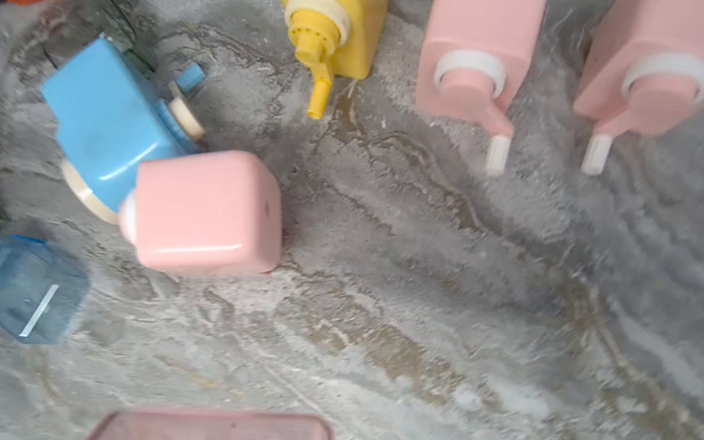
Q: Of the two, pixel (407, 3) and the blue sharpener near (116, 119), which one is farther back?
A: pixel (407, 3)
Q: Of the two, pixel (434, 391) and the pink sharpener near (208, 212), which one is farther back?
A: pixel (434, 391)
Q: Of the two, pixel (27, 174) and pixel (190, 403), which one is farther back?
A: pixel (27, 174)
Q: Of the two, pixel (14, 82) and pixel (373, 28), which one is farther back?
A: pixel (14, 82)
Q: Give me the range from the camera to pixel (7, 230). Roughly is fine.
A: 31 centimetres
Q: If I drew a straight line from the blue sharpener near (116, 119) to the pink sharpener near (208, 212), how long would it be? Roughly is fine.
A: 9 centimetres
